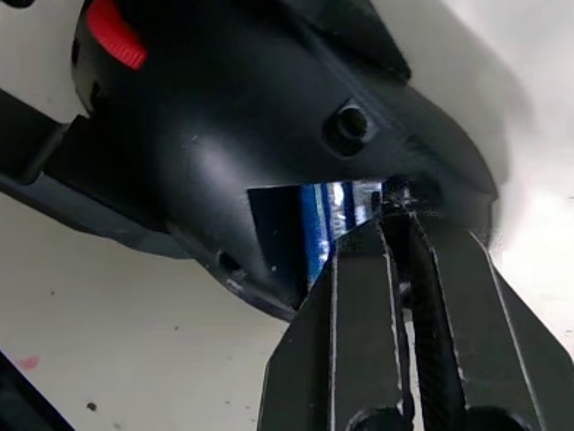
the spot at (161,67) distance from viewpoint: 12 centimeters.
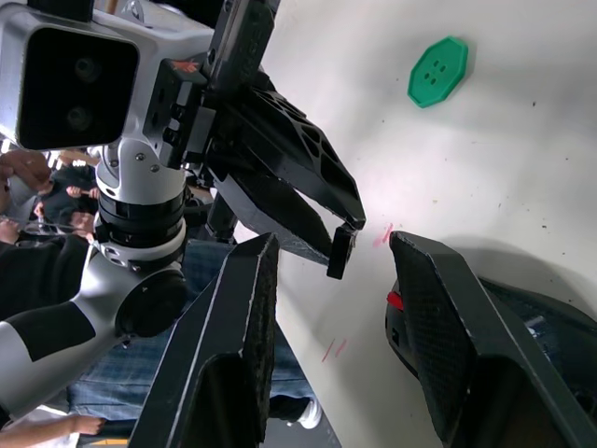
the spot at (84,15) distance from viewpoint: 12 centimeters.
